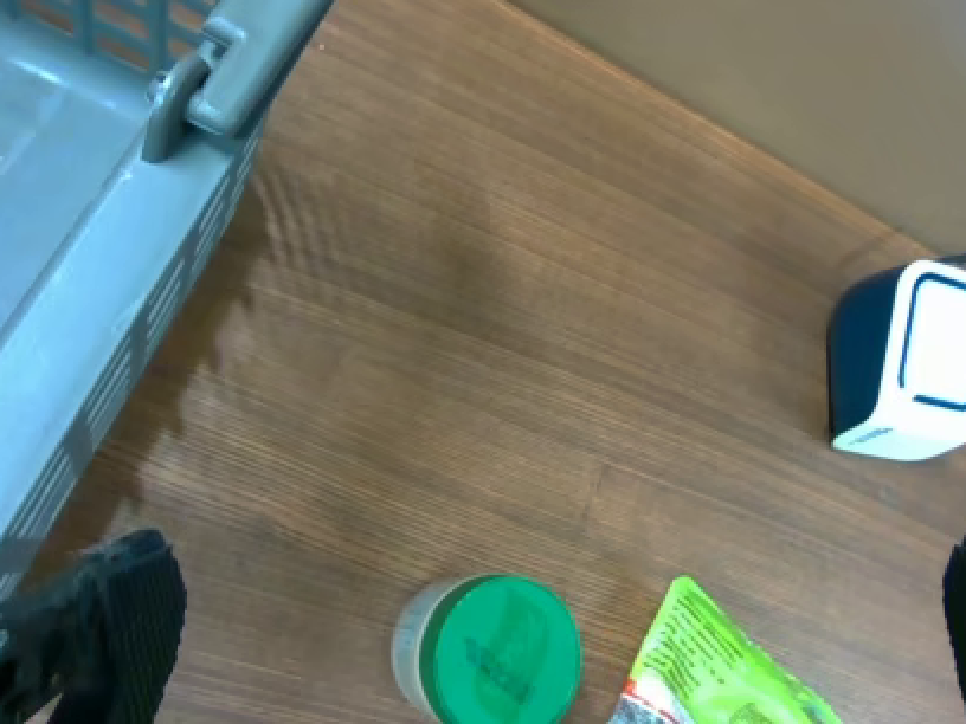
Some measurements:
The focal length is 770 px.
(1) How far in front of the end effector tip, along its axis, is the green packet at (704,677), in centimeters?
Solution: It's 21.1 cm.
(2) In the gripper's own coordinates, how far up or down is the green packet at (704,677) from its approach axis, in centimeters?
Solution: Move the gripper 29.4 cm down.
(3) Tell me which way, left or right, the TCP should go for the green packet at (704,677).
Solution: I'd say right.
